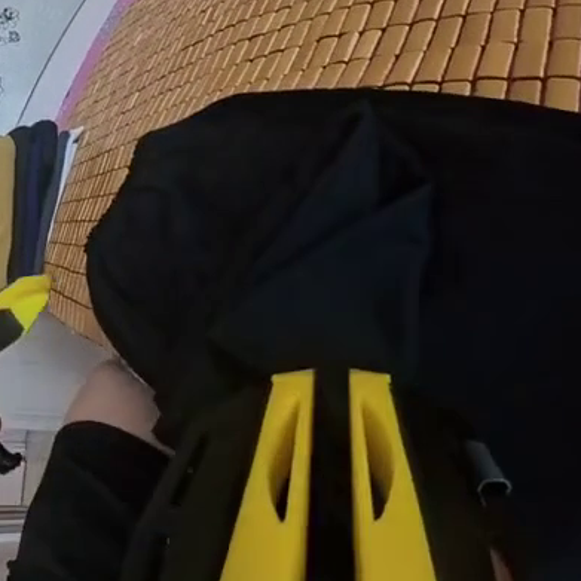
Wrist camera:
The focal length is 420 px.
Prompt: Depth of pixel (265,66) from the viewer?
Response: Somewhere near 17.4 in.

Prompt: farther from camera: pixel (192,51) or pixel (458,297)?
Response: Looks like pixel (192,51).

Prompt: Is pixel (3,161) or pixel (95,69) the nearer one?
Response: Should be pixel (3,161).

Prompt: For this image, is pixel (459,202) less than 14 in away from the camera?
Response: yes

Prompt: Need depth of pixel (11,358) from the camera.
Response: 50.2 in, roughly.

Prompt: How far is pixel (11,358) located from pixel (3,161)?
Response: I'd say 33.6 in.

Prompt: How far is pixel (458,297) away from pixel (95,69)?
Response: Just about 46.5 in.

